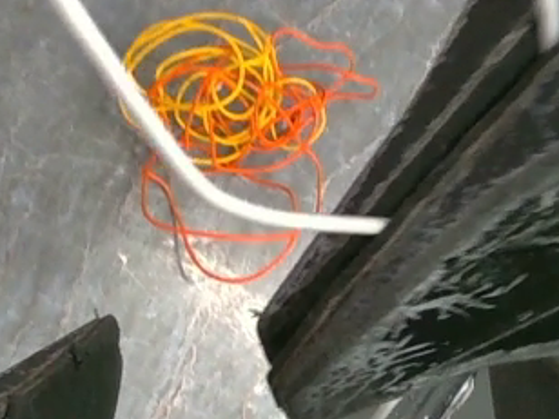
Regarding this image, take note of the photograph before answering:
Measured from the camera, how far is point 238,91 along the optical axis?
1.111ft

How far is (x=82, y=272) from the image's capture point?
12.86 inches

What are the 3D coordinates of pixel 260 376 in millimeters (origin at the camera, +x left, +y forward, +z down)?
(9, 353, 84)

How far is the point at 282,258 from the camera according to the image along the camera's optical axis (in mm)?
364

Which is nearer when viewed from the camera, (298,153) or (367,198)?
(367,198)

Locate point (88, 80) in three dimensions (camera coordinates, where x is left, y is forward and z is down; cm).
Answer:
(8.8, 33.6, -5.9)

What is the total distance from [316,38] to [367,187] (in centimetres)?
31.0

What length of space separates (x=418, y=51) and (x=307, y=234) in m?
0.128

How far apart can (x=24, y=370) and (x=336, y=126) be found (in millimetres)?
290

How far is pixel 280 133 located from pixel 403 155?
0.928 ft

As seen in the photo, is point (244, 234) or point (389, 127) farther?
point (389, 127)

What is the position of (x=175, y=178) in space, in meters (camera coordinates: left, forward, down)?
(0.050, 0.347, -0.015)

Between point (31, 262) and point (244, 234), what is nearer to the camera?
point (31, 262)

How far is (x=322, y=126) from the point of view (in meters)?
0.365

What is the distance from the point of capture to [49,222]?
1.061 feet

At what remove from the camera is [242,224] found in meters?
0.358

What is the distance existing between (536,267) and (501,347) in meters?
0.014

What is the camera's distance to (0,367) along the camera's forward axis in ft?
1.015

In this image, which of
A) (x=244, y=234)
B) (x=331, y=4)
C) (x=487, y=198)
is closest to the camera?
(x=487, y=198)

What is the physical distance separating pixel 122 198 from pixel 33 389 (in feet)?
0.783

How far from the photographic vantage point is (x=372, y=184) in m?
0.087

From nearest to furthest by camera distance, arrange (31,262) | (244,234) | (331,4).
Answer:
(31,262) → (244,234) → (331,4)

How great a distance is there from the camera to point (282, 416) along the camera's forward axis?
356mm
